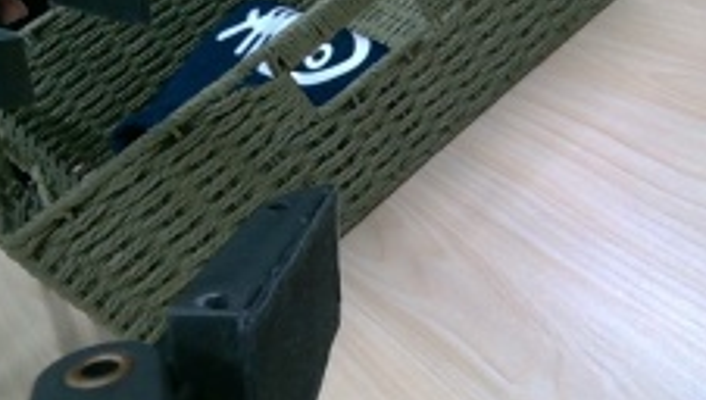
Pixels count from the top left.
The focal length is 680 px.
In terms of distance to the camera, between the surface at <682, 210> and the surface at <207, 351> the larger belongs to the surface at <682, 210>.
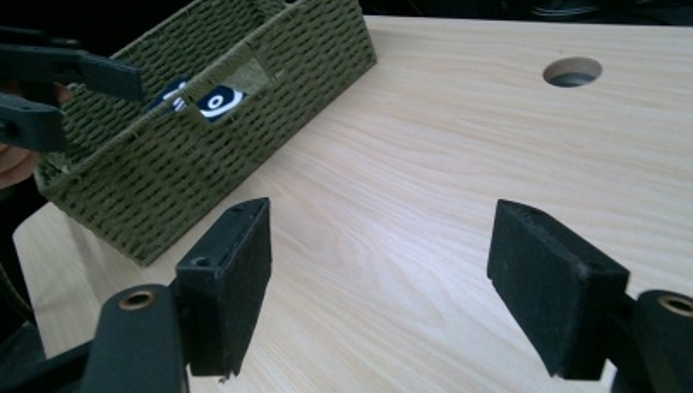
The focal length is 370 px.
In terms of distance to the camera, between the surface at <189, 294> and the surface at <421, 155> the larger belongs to the surface at <421, 155>.
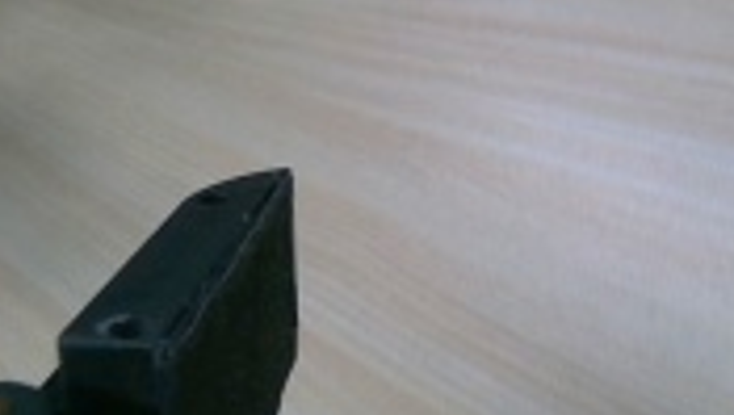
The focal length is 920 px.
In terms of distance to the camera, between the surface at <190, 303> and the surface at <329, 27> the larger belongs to the surface at <329, 27>.
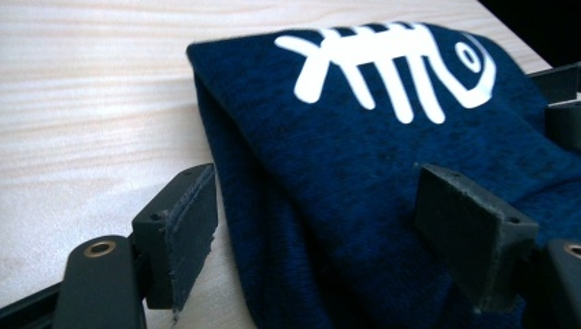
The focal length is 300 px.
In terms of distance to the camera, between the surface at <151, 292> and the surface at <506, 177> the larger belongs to the surface at <506, 177>.
